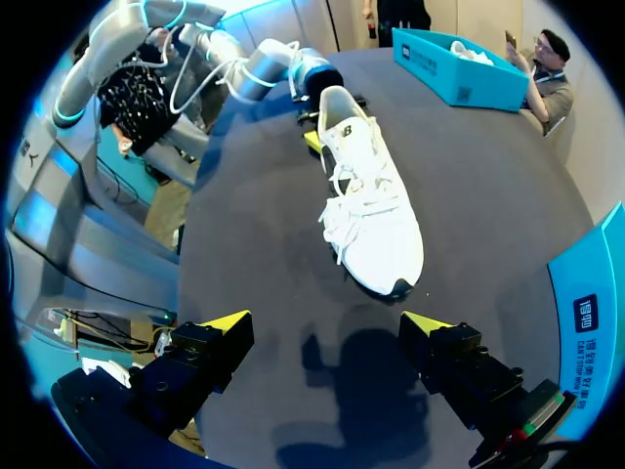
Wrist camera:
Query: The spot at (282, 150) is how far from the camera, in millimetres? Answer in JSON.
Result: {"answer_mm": 374}
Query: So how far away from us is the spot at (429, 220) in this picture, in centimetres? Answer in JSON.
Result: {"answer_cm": 26.3}
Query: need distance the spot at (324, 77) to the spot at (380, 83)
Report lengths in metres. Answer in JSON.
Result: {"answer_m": 0.262}
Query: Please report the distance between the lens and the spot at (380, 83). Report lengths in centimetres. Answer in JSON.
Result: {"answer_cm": 43.0}
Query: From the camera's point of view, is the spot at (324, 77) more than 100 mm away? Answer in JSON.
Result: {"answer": true}
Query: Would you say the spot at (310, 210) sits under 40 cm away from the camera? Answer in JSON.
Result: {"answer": true}
